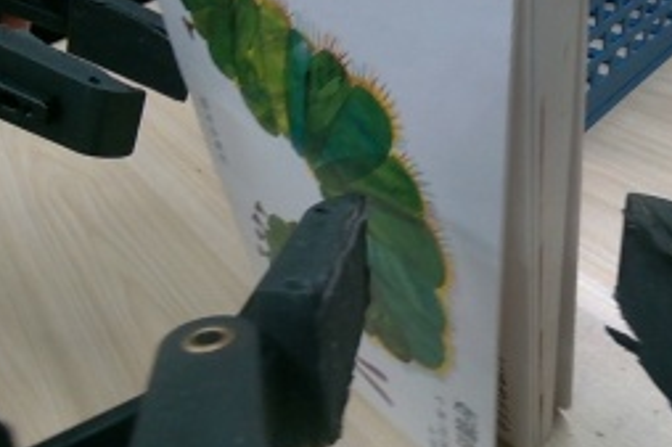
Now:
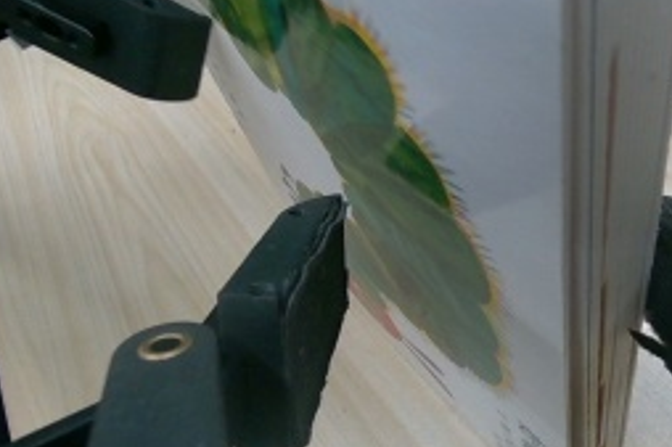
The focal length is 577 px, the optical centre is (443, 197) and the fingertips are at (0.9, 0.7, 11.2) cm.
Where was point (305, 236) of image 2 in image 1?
[333, 233]
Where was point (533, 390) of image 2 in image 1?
[471, 362]
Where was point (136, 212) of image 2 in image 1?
[110, 247]
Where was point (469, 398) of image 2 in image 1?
[410, 394]
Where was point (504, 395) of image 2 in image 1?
[444, 377]
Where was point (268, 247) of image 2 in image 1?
[298, 244]
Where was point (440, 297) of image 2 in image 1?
[400, 293]
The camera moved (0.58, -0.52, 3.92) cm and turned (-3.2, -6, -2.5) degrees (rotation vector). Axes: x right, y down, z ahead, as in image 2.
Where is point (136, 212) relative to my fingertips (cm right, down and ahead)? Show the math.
Match in image 1: (110, 247)
Lens distortion: small
Corrected for the turn = (110, 247) rotated by (3.2, 6, 2.5) degrees = (186, 200)
Shift in x = 186 - 136 = 50 px
Pixels from centre = 186 - 443 = -257 px
Depth = (focal length * move right - pixels from centre * move ahead) / shift = (577 * 0.58 - (-257) * 3.92) / 50 = (334.66 - (-1007.44)) / 50 = 1342.1 / 50 = 26.8 cm
Right of the camera = (x - centre x) * depth / focal length = (136 - 443) * 26.8 / 577 = -14.3 cm
Down from the camera = (y - centre y) * depth / focal length = (212 - 197) * 26.8 / 577 = 0.7 cm
Offset = (right, down, depth) - fingertips = (-14.3, 0.7, 26.8) - (0.9, 0.7, 11.2) = (-15.2, 0.0, 15.6) cm
Would closing now pinch that exact spot? no
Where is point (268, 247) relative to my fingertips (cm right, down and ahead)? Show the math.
Match in image 1: (298, 244)
Lens distortion: small
Corrected for the turn = (298, 244) rotated by (3.2, 6, 2.5) degrees = (360, 206)
Shift in x = 360 - 268 = 92 px
Pixels from centre = 360 - 443 = -83 px
Depth = (focal length * move right - pixels from centre * move ahead) / shift = (577 * 0.58 - (-83) * 3.92) / 92 = (334.66 - (-325.36)) / 92 = 660.02 / 92 = 7.2 cm
Right of the camera = (x - centre x) * depth / focal length = (268 - 443) * 7.2 / 577 = -2.2 cm
Down from the camera = (y - centre y) * depth / focal length = (247 - 197) * 7.2 / 577 = 0.6 cm
Offset = (right, down, depth) - fingertips = (-2.2, 0.6, 7.2) - (0.9, 0.7, 11.2) = (-3.1, -0.1, -4.0) cm
Would closing now pinch that exact spot? maybe
